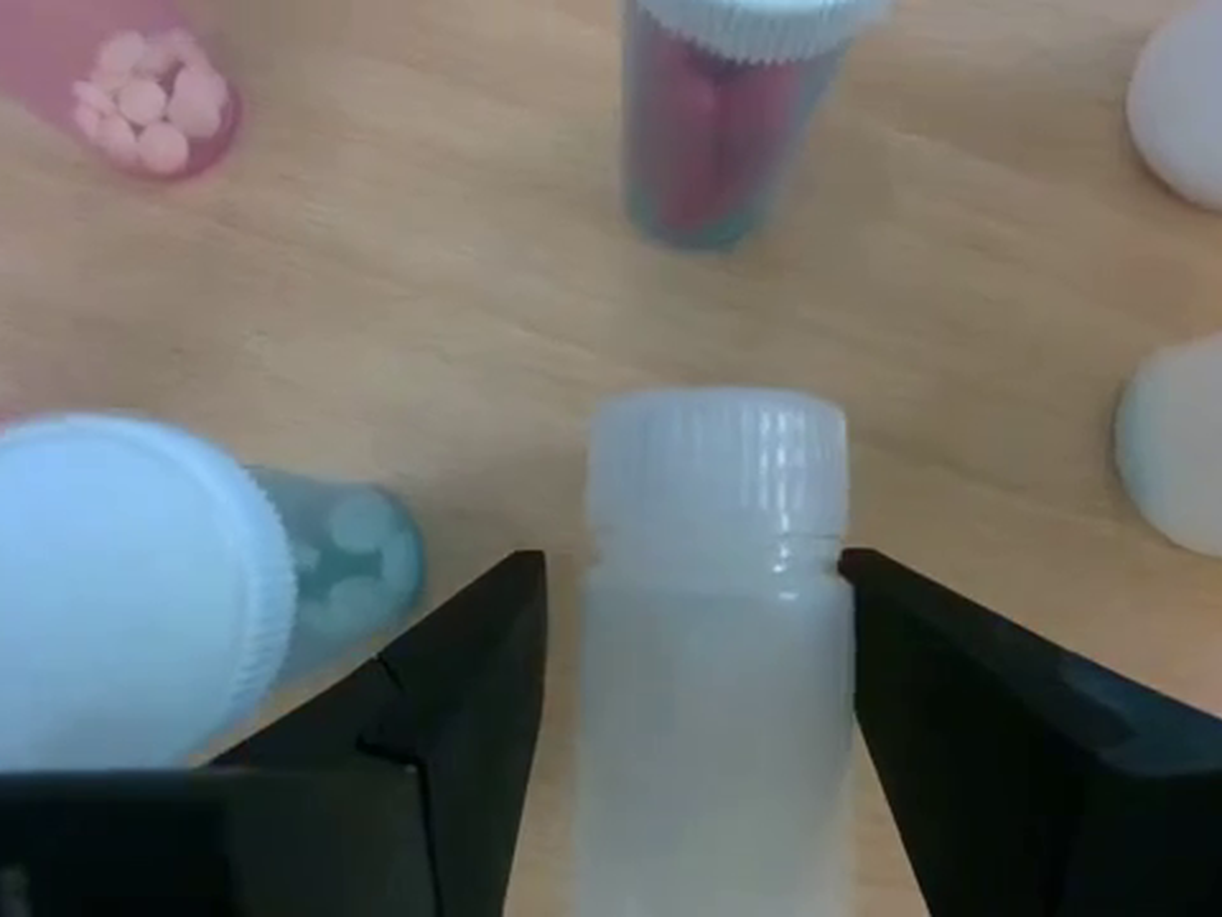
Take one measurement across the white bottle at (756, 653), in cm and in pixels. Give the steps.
Physical size ≈ 2.9 cm
Opposite edges: (582, 652), (852, 655)
Size in the image = sqrt((852 - 582)^2 + (655 - 652)^2) = 270 px
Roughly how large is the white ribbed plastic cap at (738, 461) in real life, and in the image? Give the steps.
Physical size ≈ 2.8 cm
Opposite edges: (593, 457), (847, 465)
Size in the image = sqrt((847 - 593)^2 + (465 - 457)^2) = 254 px
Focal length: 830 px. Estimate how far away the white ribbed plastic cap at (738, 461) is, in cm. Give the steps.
Depth = focal length * physical size / size in the image = 830 * 2.8 / 254 = 9.1 cm
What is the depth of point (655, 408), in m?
0.088
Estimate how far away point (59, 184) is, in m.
0.122
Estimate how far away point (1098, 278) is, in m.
0.124
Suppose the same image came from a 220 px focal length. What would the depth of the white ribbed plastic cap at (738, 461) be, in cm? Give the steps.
Depth = focal length * physical size / size in the image = 220 * 2.8 / 254 = 2.4 cm
